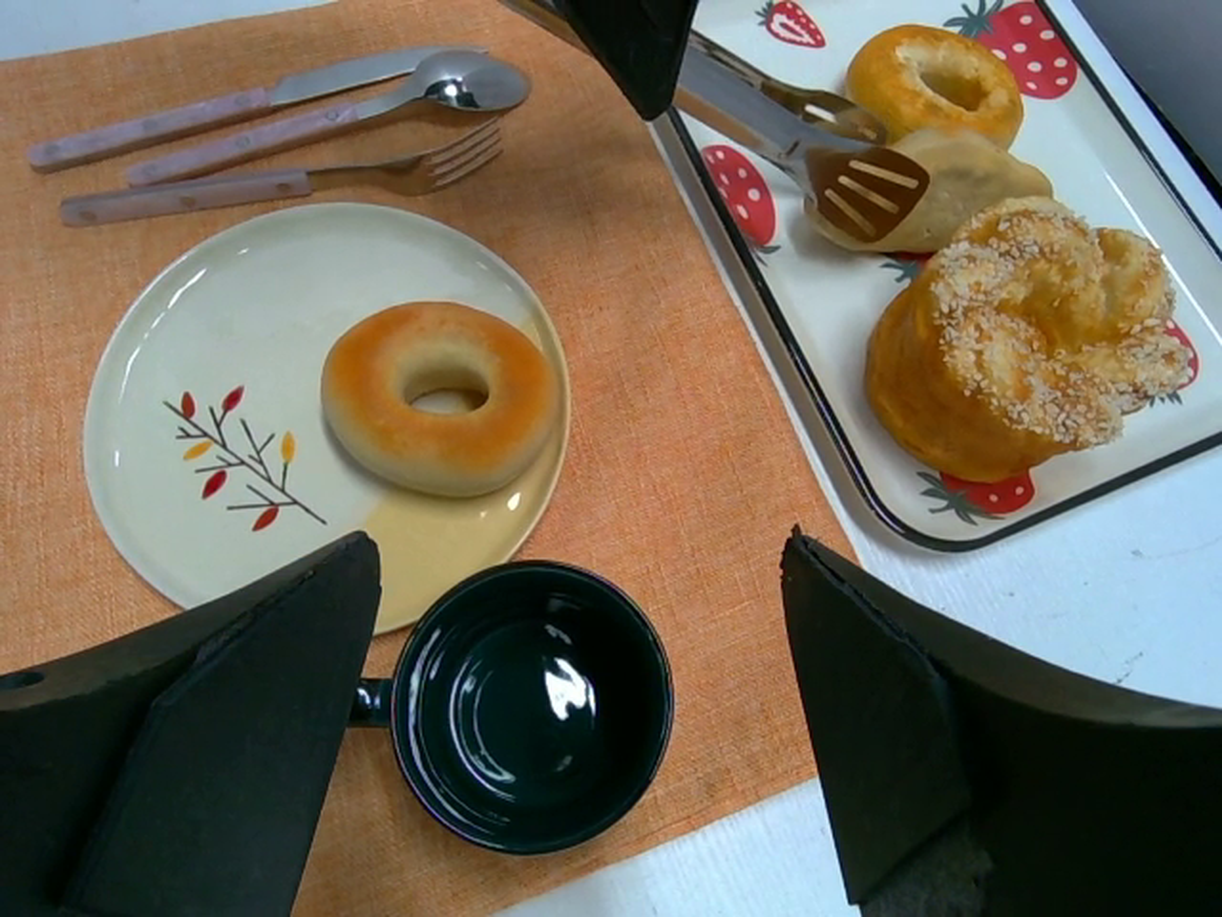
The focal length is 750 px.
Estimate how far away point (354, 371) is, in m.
0.302
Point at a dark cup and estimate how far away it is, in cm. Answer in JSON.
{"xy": [531, 703], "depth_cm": 30.1}
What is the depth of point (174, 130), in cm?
37.2
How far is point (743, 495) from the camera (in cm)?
33.8
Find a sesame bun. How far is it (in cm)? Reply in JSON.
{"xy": [1012, 344], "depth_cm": 30.0}
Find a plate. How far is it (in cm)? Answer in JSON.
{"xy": [191, 383], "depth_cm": 33.2}
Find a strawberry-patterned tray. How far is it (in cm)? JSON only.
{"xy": [812, 287], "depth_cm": 39.6}
